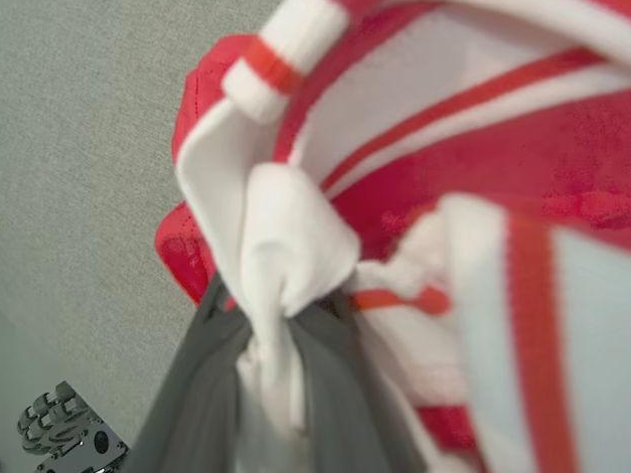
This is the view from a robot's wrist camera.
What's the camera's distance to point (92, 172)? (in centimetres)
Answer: The camera is 30.0 cm from point (92, 172).
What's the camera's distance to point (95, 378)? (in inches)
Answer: That's 10.8 in.
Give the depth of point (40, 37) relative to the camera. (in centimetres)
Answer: Approximately 32.8 cm.
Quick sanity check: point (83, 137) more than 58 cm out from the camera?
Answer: Nope
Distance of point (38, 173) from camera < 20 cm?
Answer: Nope
